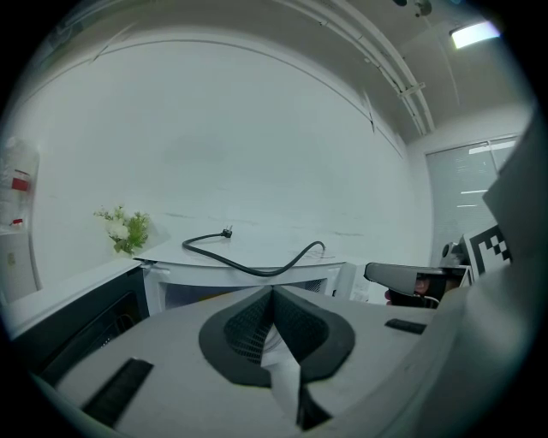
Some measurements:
The spot at pixel (248, 176) is how far from the camera?
(A) 238.7 cm (B) 49.8 cm (C) 109.0 cm (D) 22.7 cm

B

What's the depth to the spot at pixel (240, 267)?
(A) 8.6 cm (B) 16.9 cm (C) 12.0 cm

B

how far apart the spot at pixel (257, 128) and the spot at pixel (296, 264)
(A) 276.6 cm (B) 127.4 cm (C) 600.2 cm (D) 58.7 cm

D

Taking 100 cm as the threshold, is the spot at pixel (229, 237) beyond it from the camera?
(A) No (B) Yes

A

Identify the one closer to the camera: the spot at pixel (198, 264) or the spot at pixel (296, 264).
(A) the spot at pixel (296, 264) (B) the spot at pixel (198, 264)

B

I'd like the distance from the camera to the spot at pixel (198, 230).
(A) 10.5 cm (B) 21.1 cm (C) 42.2 cm

C

